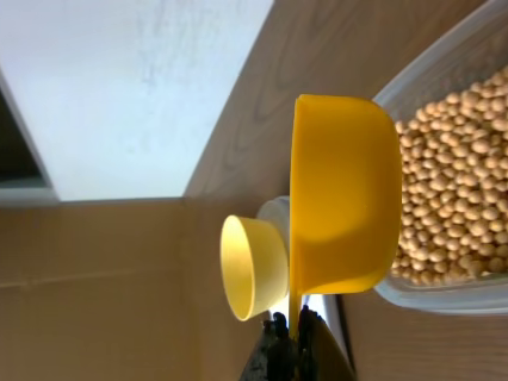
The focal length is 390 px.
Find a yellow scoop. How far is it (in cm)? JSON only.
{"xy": [347, 158], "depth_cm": 10.2}
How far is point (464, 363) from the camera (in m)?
0.261
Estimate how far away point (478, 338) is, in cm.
25.0
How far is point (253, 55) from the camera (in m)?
0.591
